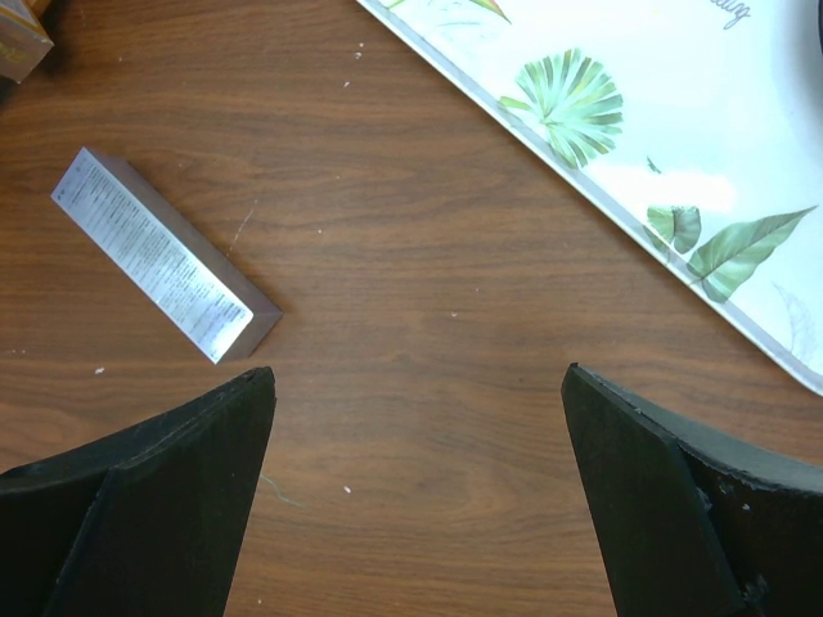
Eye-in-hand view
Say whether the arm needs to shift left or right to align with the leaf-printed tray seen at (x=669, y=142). right
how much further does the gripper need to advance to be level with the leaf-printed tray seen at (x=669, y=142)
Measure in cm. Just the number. 18
